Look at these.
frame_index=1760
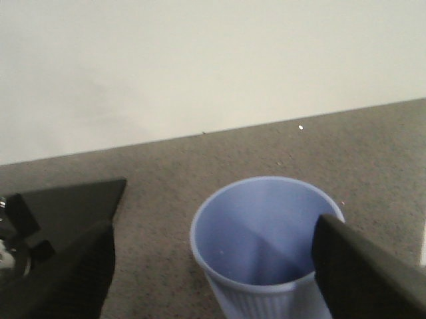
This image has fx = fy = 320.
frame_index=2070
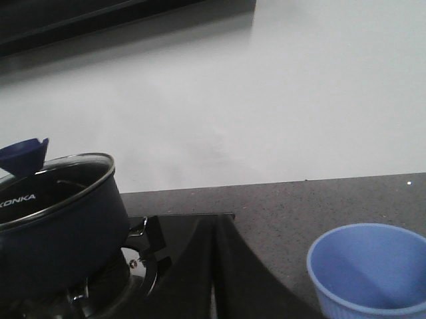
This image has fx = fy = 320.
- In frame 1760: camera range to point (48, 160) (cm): 53.0
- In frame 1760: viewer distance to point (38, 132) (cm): 52.0
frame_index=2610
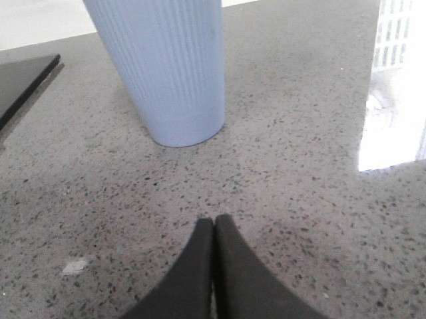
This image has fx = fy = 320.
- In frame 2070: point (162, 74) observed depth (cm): 54.7
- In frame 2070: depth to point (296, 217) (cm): 46.7
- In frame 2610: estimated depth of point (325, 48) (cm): 32.6
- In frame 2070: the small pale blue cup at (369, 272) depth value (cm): 25.0
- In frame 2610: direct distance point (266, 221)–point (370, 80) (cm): 16.4
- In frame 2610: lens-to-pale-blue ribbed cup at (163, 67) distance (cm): 17.8
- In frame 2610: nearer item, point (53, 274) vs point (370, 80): point (53, 274)
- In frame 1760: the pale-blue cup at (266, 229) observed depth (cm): 22.2
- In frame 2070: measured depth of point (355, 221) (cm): 43.1
